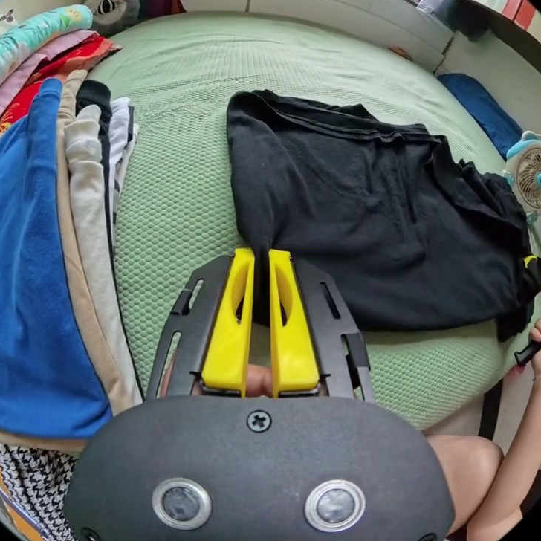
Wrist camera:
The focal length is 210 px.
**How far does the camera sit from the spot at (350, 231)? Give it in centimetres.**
20.6 cm

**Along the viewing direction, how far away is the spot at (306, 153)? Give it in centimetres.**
22.7 cm

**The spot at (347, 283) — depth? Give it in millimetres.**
196 mm

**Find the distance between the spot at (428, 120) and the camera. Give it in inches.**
13.3 in

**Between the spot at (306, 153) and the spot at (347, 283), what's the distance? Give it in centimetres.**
16.1 cm

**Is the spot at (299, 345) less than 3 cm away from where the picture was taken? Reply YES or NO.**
NO

